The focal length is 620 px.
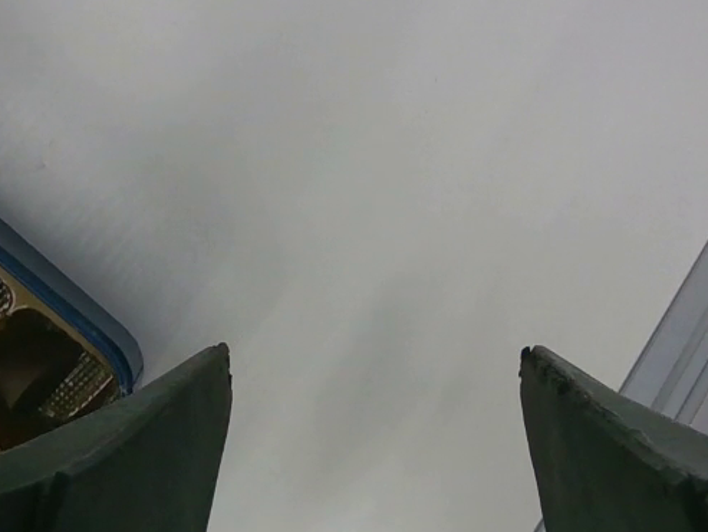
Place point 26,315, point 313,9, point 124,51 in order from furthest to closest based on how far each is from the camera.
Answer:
point 313,9, point 124,51, point 26,315

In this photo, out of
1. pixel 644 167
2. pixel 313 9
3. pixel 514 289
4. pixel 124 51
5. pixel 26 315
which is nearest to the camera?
pixel 26 315

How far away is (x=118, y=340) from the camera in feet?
0.703

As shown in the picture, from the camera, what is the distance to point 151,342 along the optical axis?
25.3 cm

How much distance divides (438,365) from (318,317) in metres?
0.061

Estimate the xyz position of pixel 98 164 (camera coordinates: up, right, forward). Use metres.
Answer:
(0.040, -0.101, 0.251)

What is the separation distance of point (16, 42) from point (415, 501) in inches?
9.91

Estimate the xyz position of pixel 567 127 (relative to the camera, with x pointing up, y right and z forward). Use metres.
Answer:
(0.069, 0.107, 0.307)

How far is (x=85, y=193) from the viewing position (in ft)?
0.817

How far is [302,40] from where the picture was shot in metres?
0.273

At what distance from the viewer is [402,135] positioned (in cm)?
28.4

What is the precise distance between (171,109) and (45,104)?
47 mm

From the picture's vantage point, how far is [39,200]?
0.803 ft

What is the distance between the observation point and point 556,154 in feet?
1.000

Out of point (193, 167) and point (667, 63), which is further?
point (667, 63)

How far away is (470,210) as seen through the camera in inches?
11.48

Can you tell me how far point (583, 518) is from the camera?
100mm

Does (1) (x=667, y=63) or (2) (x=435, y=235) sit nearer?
(2) (x=435, y=235)

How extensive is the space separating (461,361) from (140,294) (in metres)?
0.145

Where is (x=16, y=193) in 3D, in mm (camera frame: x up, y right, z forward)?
(27, -128, 243)

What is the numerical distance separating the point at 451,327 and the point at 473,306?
14 millimetres

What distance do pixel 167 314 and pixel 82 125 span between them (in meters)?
0.081

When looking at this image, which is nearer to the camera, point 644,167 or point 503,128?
point 503,128
